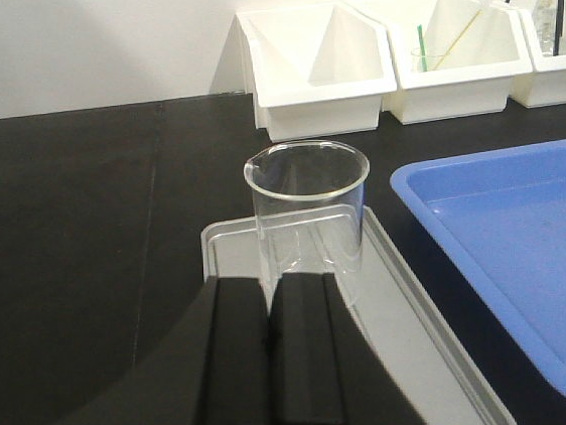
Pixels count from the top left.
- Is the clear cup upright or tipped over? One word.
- Upright
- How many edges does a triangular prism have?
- Nine edges
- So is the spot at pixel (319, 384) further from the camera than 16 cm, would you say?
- No.
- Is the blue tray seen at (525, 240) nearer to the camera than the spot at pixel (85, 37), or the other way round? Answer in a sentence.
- I'd say the blue tray seen at (525, 240).
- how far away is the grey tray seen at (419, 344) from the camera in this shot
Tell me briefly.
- Somewhere near 30.4 cm.
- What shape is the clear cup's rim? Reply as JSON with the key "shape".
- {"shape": "round"}
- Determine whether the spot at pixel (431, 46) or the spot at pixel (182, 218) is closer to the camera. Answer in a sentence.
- That's the spot at pixel (182, 218).
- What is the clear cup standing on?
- The clear cup is standing on a grey tray.
